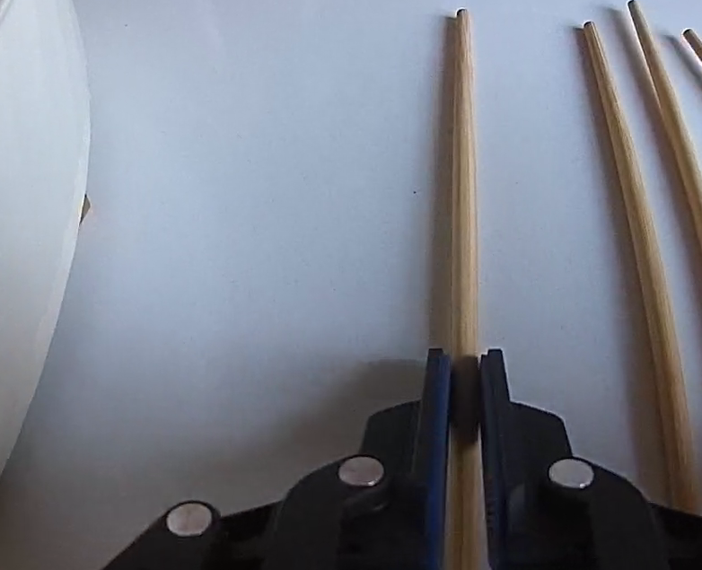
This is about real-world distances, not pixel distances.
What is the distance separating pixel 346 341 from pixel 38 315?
8.1 centimetres

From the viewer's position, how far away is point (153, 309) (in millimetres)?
148

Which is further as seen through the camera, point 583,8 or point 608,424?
point 583,8

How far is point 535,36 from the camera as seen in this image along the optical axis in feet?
0.556

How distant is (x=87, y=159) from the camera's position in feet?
0.510

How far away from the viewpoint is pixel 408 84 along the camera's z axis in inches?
6.52

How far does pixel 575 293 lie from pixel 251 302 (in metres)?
0.086

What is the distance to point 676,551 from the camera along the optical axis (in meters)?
0.062

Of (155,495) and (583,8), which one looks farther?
(583,8)

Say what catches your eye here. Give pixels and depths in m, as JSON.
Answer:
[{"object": "white oval basin", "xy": [44, 129], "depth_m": 0.114}]

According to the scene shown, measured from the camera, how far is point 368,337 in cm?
13.9

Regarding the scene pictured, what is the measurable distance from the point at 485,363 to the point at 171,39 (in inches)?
6.37

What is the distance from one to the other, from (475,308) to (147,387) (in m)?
0.090

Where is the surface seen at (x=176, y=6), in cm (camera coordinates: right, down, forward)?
(-7.5, -10.7, 19.3)

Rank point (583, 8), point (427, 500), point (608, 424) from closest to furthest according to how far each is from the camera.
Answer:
point (427, 500)
point (608, 424)
point (583, 8)

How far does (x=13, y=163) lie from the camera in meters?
0.101

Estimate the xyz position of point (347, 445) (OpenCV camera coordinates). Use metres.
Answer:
(-0.002, 0.039, 0.130)

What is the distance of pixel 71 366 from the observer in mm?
145
